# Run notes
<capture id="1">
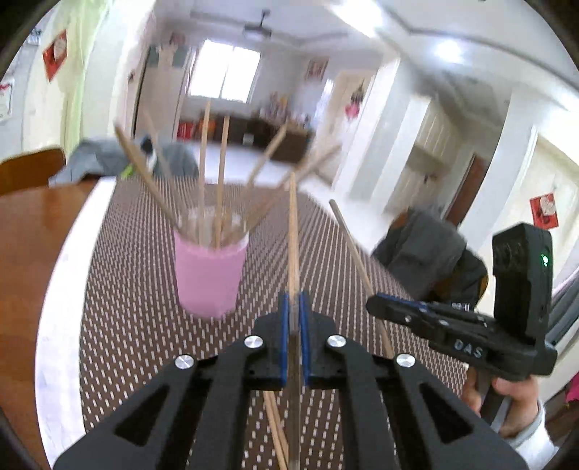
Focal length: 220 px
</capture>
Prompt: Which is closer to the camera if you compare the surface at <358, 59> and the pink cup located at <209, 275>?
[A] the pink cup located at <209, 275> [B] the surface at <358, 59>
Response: A

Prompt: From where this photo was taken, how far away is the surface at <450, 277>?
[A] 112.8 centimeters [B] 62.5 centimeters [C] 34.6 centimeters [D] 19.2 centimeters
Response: B

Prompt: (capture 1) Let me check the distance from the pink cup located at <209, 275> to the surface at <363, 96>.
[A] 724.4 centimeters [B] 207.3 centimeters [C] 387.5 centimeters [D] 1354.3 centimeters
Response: C

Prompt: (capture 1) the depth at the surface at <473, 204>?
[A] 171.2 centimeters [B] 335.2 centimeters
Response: A

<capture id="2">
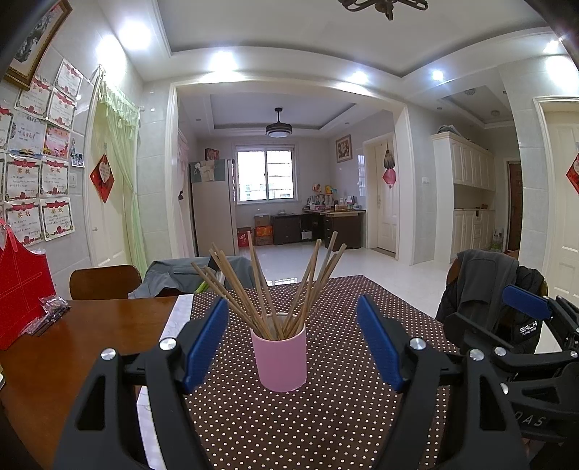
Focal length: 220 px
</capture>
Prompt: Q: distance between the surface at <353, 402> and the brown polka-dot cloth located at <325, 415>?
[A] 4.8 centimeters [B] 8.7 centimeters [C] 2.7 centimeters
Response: A

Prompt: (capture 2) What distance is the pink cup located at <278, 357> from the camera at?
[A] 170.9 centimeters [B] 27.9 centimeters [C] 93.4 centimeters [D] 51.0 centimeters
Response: B

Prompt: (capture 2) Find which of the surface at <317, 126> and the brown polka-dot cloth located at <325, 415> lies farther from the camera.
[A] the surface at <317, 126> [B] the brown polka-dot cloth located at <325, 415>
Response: A

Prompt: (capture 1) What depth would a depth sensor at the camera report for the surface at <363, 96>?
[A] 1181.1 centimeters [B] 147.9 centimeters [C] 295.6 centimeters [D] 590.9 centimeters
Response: C

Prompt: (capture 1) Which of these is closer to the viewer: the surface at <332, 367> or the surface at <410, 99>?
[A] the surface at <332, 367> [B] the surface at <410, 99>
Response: A

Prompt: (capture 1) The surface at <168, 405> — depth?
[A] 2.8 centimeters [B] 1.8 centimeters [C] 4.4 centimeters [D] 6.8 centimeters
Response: C

